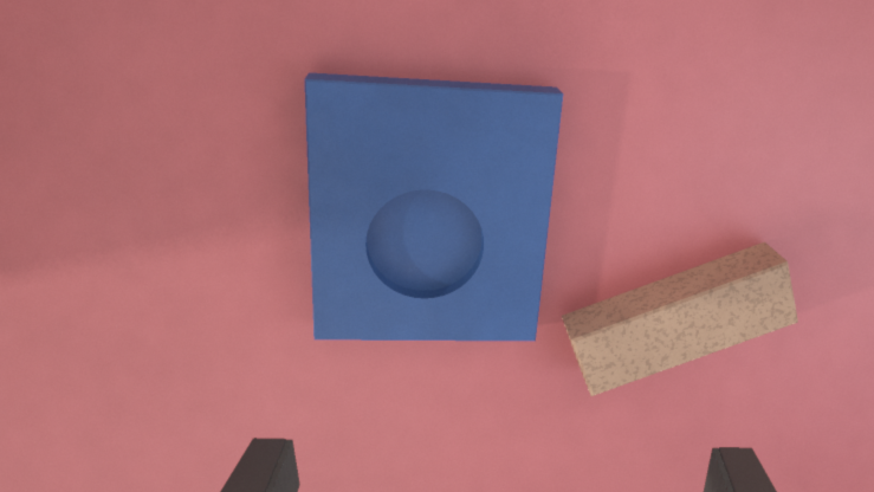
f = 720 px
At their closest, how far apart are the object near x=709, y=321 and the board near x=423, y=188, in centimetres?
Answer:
About 1 centimetre
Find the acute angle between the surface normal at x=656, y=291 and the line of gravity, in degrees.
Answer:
About 90°
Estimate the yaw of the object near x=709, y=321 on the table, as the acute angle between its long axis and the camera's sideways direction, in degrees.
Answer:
About 21°
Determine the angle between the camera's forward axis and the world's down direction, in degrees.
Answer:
About 23°
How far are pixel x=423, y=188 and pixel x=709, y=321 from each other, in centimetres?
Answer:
About 10 centimetres
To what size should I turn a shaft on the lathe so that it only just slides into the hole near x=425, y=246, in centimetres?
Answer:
About 3 centimetres
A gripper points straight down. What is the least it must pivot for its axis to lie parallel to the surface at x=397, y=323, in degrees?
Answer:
About 90°
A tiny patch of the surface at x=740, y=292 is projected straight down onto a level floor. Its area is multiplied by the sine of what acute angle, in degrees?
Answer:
About 90°
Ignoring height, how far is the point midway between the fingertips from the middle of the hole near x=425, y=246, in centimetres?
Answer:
About 3 centimetres
